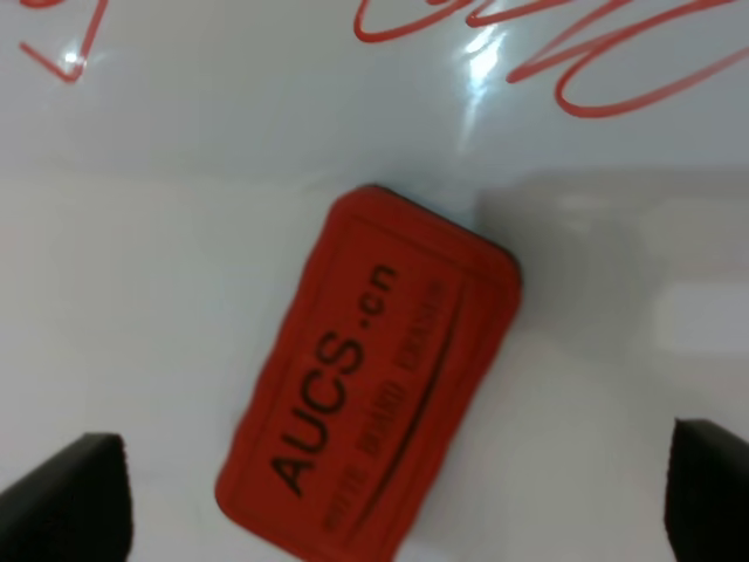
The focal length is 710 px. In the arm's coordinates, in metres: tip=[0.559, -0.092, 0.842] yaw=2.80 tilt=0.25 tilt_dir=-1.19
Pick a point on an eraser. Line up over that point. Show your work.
Eraser: at (404, 307)
Where the gripper would land: (426, 323)
Offset right in the picture ≈ -0.007 m
Offset up in the picture ≈ 0.004 m
Picture right, in the arm's axes = (cos(yaw), sin(yaw)) = (cos(2.80), sin(2.80)) = (-0.942, 0.335)
Picture up, in the arm's axes = (-sin(yaw), cos(yaw)) = (-0.335, -0.942)
Move = offset right × picture right + offset up × picture up = -0.007 × (-0.942, 0.335) + 0.004 × (-0.335, -0.942) = (0.005, -0.006) m
Target = tip + move = (0.559, -0.092) + (0.005, -0.006) = (0.564, -0.098) m
Length of the move = √(0.005² + (-0.006)²) = 0.008 m
Lined up already (within 0.02 m)? 0.008 < 0.02, so yes
